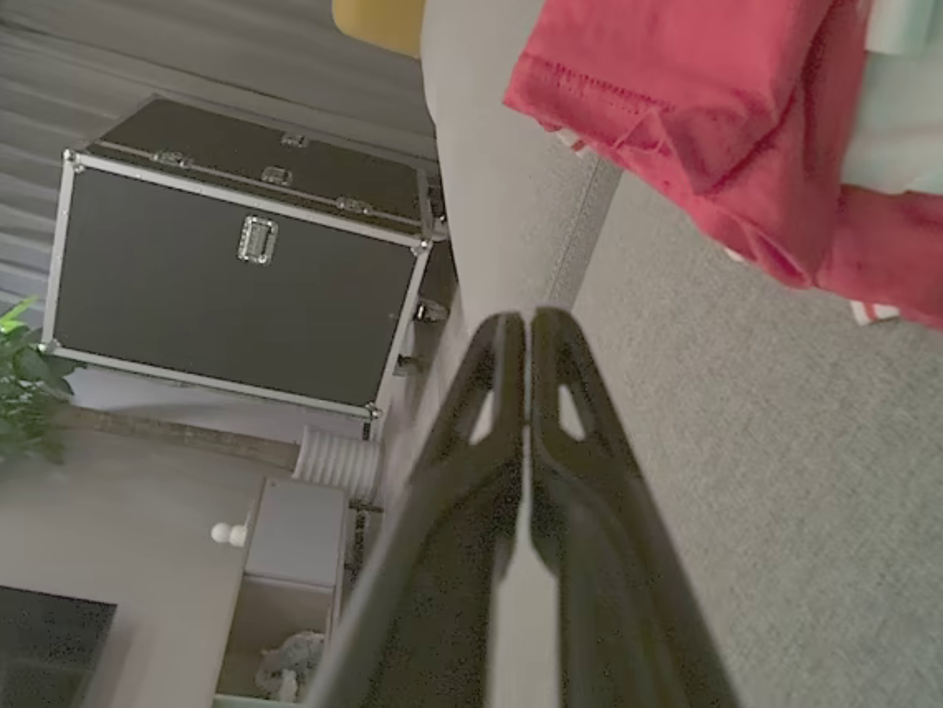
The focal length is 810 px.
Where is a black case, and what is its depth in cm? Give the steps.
Pixel: (242, 229)
Edge pixels: (59, 216), (419, 290)
Apparent size = √((419 - 59)² + (290 - 216)²) = 368 px
Actual size ≈ 117.5 cm
Distance from the camera = focal length × actual size / apparent size = 810 × 117.5 / 368 = 258.6 cm
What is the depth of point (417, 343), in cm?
331.4
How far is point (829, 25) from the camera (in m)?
0.166
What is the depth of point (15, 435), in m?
3.140
